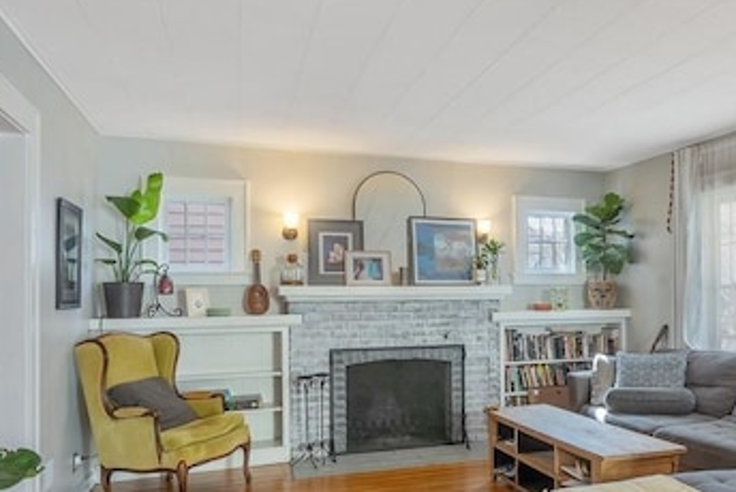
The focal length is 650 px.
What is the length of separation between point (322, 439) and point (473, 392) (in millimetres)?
1296

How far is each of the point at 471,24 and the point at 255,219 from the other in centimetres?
297

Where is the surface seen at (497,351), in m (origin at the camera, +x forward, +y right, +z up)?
(5.50, 1.13, -0.92)

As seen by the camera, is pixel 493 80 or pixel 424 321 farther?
pixel 424 321

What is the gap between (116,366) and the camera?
4.39 m

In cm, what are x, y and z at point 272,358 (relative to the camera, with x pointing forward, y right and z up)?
(529, -71, -89)

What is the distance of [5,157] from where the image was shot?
3427 millimetres

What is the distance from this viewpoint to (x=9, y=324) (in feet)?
11.0

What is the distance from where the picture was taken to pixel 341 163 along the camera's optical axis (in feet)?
18.4

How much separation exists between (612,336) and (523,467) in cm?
222

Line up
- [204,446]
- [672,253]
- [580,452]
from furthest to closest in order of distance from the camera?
[672,253]
[204,446]
[580,452]

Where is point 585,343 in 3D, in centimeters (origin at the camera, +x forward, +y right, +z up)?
(568, 198, -89)

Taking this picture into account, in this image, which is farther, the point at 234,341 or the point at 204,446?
the point at 234,341

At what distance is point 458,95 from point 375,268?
199cm

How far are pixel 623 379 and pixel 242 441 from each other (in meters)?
2.61

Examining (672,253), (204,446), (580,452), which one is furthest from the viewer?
(672,253)

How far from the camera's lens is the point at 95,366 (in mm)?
4135

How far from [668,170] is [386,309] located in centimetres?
262

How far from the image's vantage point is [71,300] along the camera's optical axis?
161 inches

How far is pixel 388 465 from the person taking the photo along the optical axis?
475cm

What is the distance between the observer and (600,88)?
3609 mm

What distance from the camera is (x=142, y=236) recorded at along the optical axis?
4.83 metres

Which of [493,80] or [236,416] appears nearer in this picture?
[493,80]
